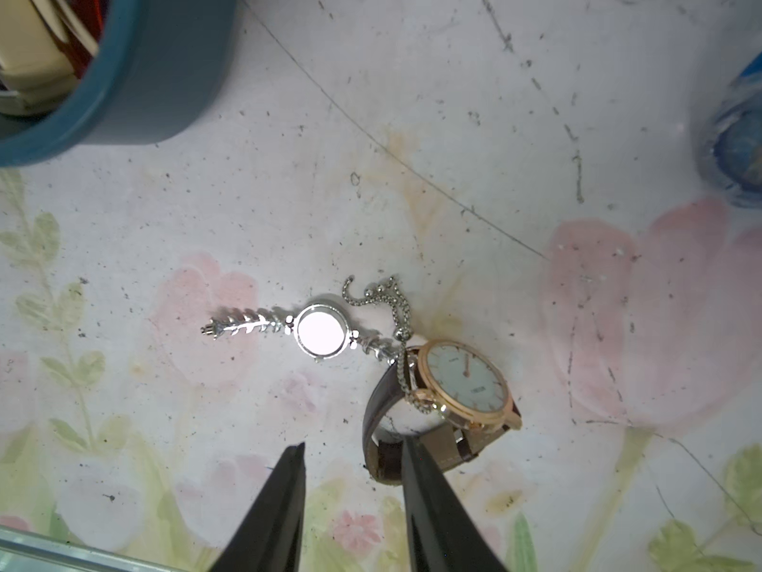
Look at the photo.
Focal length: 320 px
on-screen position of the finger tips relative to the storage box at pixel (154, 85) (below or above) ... Below.
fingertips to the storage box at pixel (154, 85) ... 5.6 centimeters to the left; 9.3 centimeters up; 3.9 centimeters forward.
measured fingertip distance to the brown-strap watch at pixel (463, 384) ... 5.6 centimeters.
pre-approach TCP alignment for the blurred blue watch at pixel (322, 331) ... 1.4 centimeters to the left; 0.3 centimeters up.
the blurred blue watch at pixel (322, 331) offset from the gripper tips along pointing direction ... 5.9 centimeters.
